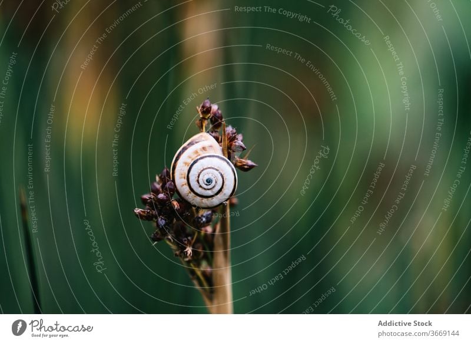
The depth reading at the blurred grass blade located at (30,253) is 16.7 centimetres.
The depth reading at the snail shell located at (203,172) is 14.5 centimetres.
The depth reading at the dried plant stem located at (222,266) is 14.0 centimetres.
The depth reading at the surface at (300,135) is 17.6 centimetres.
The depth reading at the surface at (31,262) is 16.8 centimetres.
